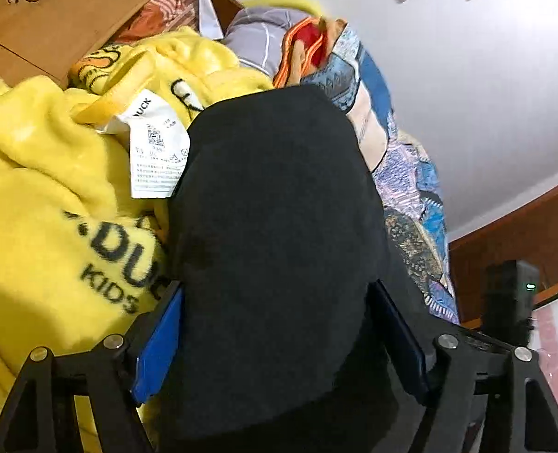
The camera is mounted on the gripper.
What distance separates point (381, 113) from the camera? Reply in plain English. -> It's roughly 0.521 m from the lens.
With point (55, 187) as zero, what's the depth of point (164, 28)? Reply in plain English. -> 0.349 m.
Can you tell me which is farther away, point (434, 79) or point (394, 137)? Reply in plain English. -> Point (434, 79).
the depth at point (354, 148)? Reply in plain English. -> Depth: 0.149 m.
What is the depth value of point (423, 373)? Reply in plain English. -> Looks like 0.064 m.
